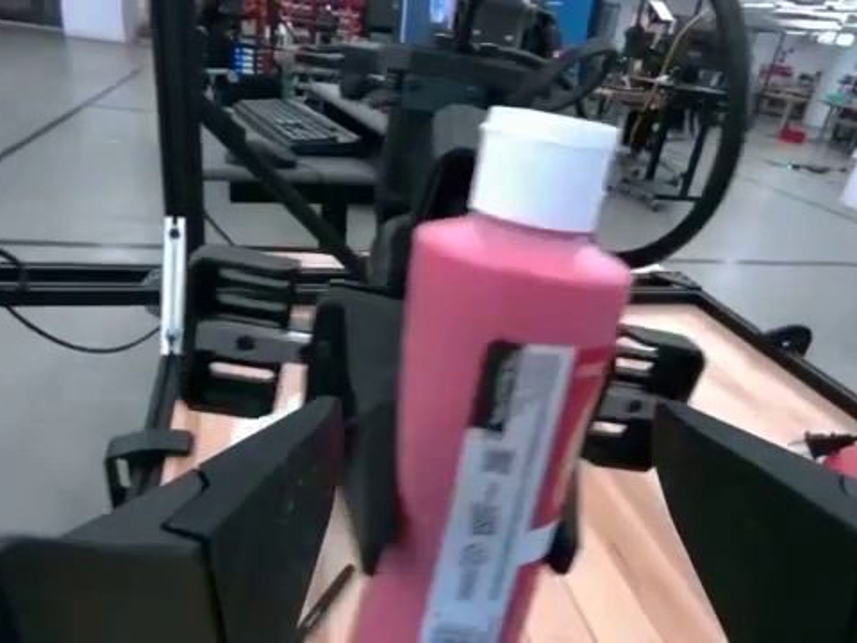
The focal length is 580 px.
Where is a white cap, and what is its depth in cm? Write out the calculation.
Pixel: (545, 158)
Edges: (480, 158), (604, 182)
Apparent span = sqrt((604 - 480)**2 + (182 - 158)**2) = 126 px
Physical span ~ 2.5 cm
Depth = focal length * physical span / apparent span = 580 * 2.5 / 126 = 11.5 cm
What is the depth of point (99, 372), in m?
1.880
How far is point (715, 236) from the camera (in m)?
4.421
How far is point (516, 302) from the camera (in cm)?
10.7
